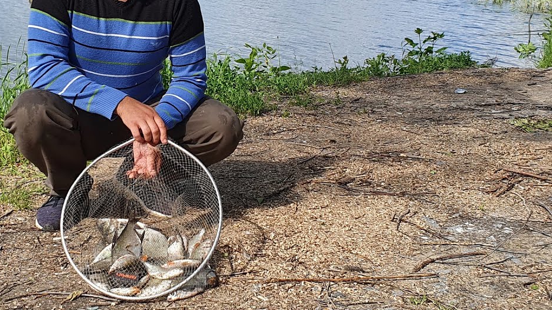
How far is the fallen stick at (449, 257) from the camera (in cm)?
263.7
